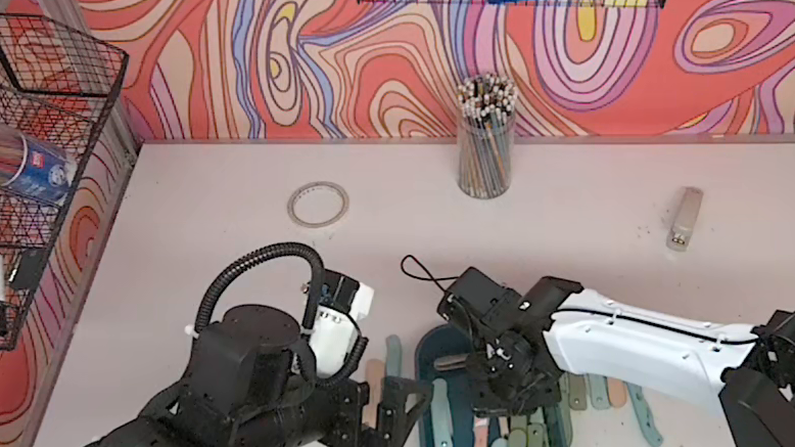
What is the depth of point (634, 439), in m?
0.917
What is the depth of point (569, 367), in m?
0.657
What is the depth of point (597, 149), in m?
1.252
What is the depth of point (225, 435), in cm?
51.9
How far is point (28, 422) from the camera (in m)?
0.974
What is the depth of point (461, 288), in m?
0.751
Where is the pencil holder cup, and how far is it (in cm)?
(485, 104), 101.8 cm
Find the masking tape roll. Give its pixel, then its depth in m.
(318, 205), 1.151 m
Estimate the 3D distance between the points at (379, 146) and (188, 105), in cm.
31.5
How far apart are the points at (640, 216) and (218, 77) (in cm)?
69.0
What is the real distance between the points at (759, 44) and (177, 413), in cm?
98.0
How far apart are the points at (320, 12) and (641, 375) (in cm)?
73.2
